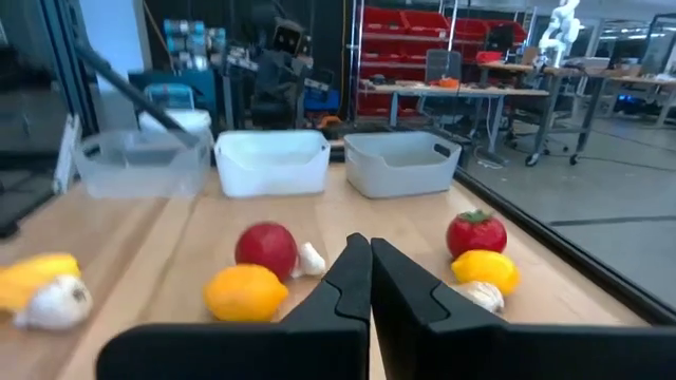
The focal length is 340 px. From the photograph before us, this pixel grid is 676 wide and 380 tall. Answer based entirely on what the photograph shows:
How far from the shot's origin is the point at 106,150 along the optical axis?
610mm

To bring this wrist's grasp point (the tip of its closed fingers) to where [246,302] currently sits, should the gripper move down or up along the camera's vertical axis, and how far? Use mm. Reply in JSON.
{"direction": "down", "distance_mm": 80}

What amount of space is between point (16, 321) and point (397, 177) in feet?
1.646

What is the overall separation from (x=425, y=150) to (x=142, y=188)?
0.538m

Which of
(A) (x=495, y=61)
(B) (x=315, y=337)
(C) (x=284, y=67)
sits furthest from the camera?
(A) (x=495, y=61)

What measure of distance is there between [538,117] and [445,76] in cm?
108.3

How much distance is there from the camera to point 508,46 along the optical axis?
12.921ft

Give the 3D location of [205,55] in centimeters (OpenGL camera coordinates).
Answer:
(-100.8, 101.6, -254.8)

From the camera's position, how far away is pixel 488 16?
4.215 metres

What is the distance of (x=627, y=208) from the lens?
265.4cm

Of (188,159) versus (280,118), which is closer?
(188,159)

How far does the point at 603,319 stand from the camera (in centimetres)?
34.5

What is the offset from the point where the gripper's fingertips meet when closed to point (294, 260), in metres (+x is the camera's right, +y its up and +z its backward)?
(-0.061, -0.058, -0.270)

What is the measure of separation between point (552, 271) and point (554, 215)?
96.34 inches

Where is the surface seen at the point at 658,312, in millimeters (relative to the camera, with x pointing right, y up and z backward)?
(316, -121, -337)

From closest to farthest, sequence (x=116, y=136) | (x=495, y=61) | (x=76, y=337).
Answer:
(x=76, y=337), (x=116, y=136), (x=495, y=61)

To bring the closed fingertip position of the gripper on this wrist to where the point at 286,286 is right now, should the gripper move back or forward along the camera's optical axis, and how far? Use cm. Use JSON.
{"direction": "forward", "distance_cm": 26.5}

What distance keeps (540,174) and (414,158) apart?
123.87 inches

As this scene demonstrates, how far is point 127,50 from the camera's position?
3.025 metres

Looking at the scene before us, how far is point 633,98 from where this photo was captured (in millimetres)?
4952

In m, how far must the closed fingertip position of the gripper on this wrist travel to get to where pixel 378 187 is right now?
0.484

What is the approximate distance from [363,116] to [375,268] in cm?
414.2

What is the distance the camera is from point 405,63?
4.052 meters

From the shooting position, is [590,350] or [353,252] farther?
[353,252]

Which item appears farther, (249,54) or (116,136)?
(116,136)

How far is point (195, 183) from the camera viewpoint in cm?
58.1

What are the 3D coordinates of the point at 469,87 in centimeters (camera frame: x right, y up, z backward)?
(131.1, 105.4, -345.6)
